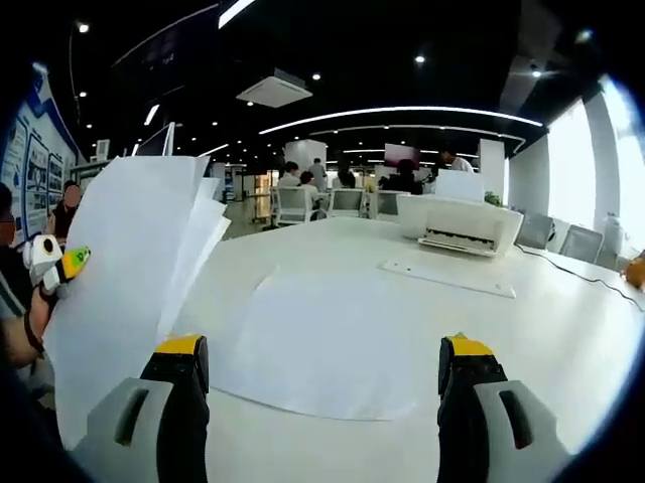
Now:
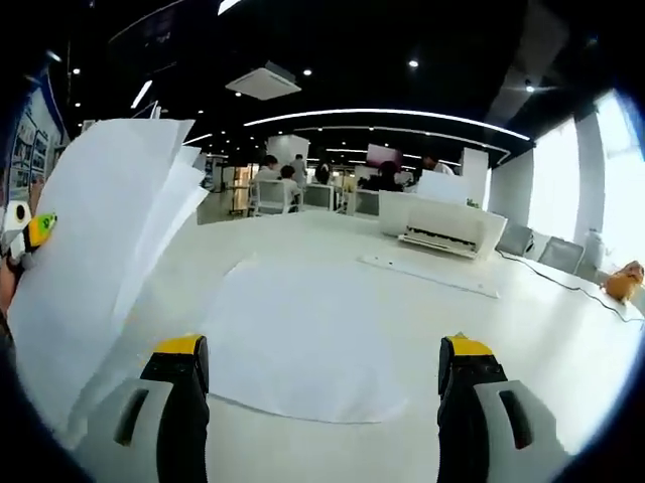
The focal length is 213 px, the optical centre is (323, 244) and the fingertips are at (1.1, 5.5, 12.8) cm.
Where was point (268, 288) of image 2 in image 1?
[293, 301]
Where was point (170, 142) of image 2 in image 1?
[190, 178]
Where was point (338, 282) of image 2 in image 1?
[358, 291]
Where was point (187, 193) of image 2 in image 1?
[212, 226]
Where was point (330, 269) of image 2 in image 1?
[350, 278]
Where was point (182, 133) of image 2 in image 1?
[200, 169]
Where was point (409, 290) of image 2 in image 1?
[426, 295]
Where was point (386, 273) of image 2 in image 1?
[405, 279]
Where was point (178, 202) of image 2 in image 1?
[205, 236]
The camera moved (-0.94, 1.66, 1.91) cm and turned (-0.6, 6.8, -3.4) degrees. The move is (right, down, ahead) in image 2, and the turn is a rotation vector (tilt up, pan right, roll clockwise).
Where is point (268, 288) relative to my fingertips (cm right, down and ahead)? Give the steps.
Match in image 1: (293, 301)
Lens distortion: small
Corrected for the turn = (293, 301) rotated by (0.6, -6.8, 3.4) degrees = (263, 297)
Disparity in y = 297 - 288 = 9 px, too small to triangulate
Depth by eye: about 26.7 cm
Right of the camera: about -7.1 cm
Down from the camera: about 5.8 cm
From the fingertips = (right, down, depth) - fingertips = (-7.1, 5.8, 26.7) - (1.1, 5.5, 12.8) = (-8.2, 0.3, 13.9) cm
Would the fingertips close on that exact spot? no
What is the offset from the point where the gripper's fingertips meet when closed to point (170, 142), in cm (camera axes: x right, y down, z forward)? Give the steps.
Match in image 1: (190, 178)
Lens distortion: too large to triangulate
Depth by eye: about 13.5 cm
Right of the camera: about -13.4 cm
Down from the camera: about -9.0 cm
From the fingertips = (right, down, depth) - fingertips = (-13.4, -9.0, 13.5) - (1.1, 5.5, 12.8) = (-14.5, -14.5, 0.7) cm
Would the fingertips close on that exact spot? no
